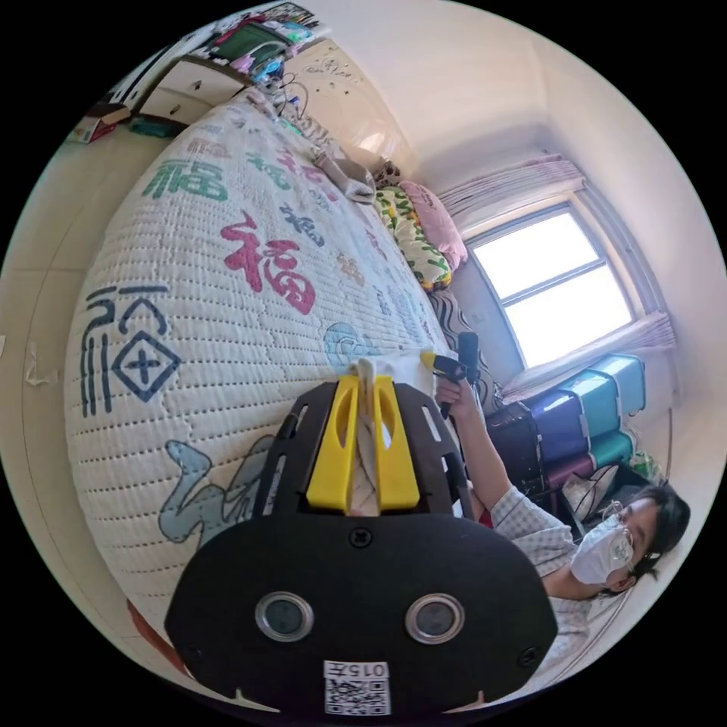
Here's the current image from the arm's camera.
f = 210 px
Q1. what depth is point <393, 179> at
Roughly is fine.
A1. Approx. 154 cm.

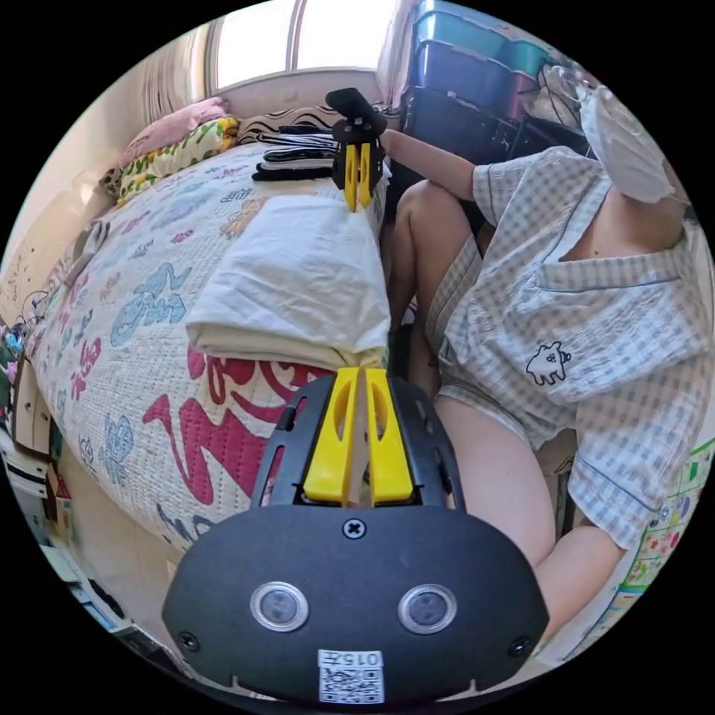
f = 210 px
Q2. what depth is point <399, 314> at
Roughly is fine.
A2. Approx. 68 cm.

